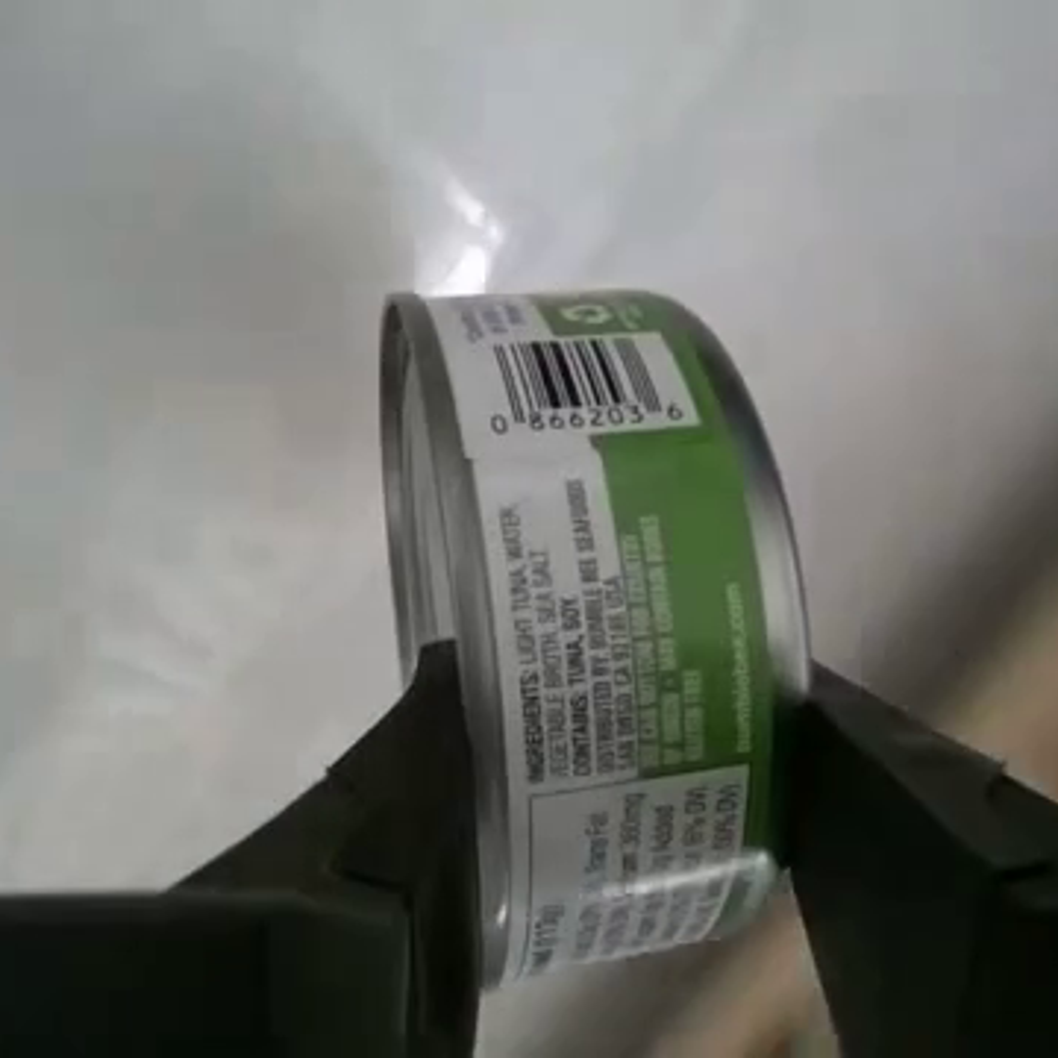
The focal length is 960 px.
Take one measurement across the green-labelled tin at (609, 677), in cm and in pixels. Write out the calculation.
Actual span ≈ 7.4 cm
Opposite edges: (545, 294), (655, 952)
Span in pixels = √((655 − 545)² + (952 − 294)²) = 667 px
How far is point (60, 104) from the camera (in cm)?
18.4
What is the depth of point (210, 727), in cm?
23.9
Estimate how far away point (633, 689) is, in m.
0.091
